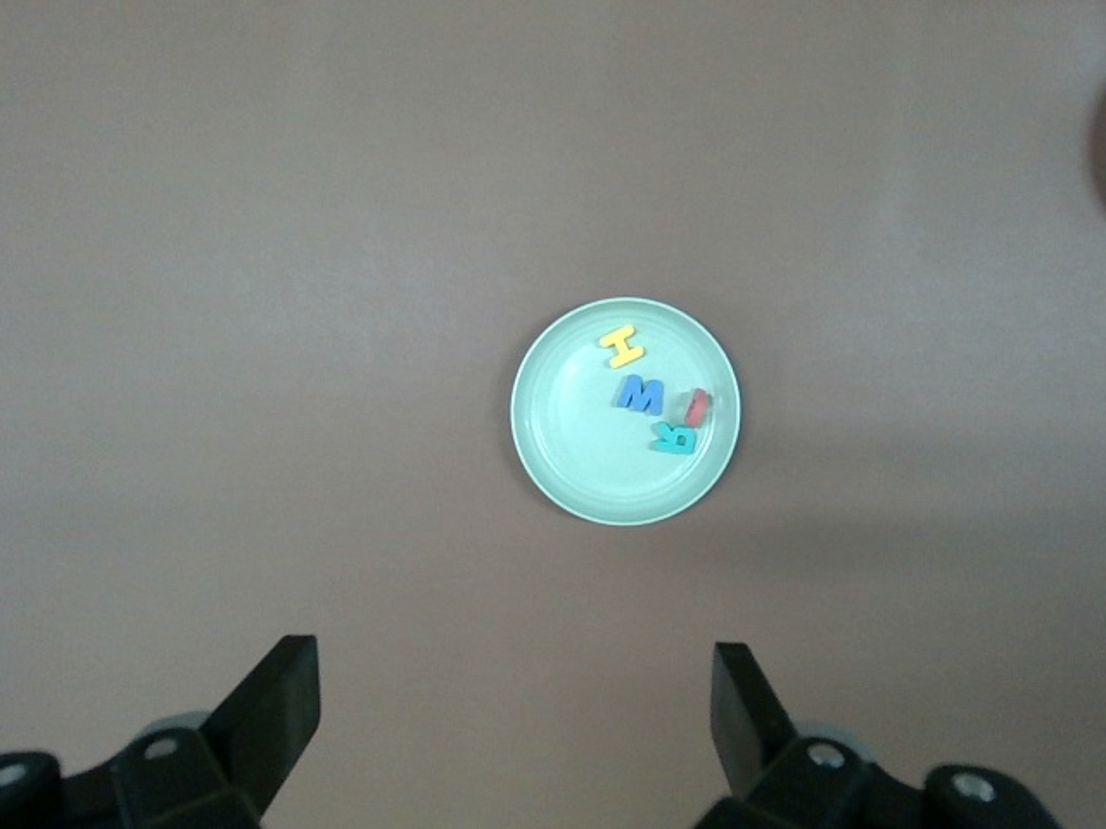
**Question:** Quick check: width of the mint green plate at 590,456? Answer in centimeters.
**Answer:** Looks like 20.0 centimeters.

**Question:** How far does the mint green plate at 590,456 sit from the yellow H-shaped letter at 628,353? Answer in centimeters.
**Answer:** Around 10.0 centimeters.

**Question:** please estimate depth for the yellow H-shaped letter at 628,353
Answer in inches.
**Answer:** 23.7 inches or so.

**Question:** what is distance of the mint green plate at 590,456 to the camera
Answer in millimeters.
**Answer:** About 612 millimeters.

